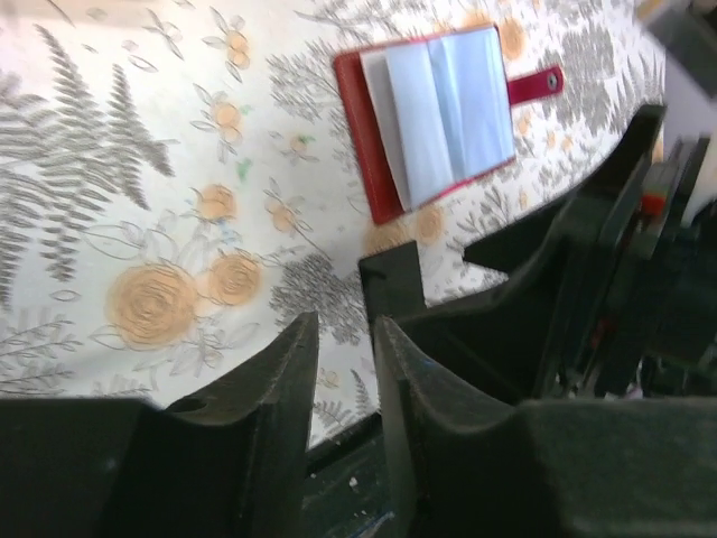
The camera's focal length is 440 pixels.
Operator: Quick one: depth of the spot at pixel (94,20)?
Robot: roughly 0.18 meters
Operator: Distance of the spot at pixel (658,212) from camera < 0.3 meters?
Robot: yep
Operator: i need the depth for the spot at pixel (35,141)
Robot: roughly 0.17 meters
Operator: Tell me whether the spot at pixel (110,312) is closer to the camera than the spot at pixel (223,428).
Robot: nope
Operator: So how far away from us is the spot at pixel (170,218) in this picture?
Robot: roughly 0.21 meters
Operator: distance camera the spot at pixel (373,423)
Robot: roughly 0.31 meters
